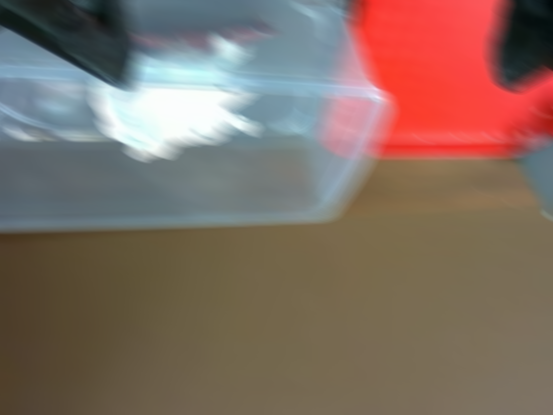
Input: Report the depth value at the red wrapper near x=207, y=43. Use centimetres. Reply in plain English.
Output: 22.4 cm or so.
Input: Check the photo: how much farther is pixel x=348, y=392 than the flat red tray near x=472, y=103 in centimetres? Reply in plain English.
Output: Around 12.6 cm, I think.
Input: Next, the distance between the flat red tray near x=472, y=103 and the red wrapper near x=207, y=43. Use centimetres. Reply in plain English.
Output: My estimate is 30.3 cm.
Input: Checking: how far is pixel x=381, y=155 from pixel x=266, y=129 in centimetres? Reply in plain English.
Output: That's roughly 14.4 cm.
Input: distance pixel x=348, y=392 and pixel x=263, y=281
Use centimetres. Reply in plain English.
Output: approx 20.0 cm
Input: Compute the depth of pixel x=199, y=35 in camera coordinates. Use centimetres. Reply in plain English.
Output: Around 22.7 cm.
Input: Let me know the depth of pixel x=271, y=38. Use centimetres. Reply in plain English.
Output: 23.4 cm.
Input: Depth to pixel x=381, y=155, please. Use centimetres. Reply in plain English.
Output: Its depth is about 44.2 cm.
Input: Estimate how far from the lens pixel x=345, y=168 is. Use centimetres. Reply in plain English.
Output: It's 31.2 cm away.
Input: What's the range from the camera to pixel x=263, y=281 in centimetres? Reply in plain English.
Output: 58.2 cm or so.
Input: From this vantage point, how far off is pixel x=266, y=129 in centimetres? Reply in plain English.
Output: Its depth is about 40.3 cm.
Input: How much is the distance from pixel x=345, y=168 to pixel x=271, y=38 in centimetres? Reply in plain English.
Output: 12.3 cm
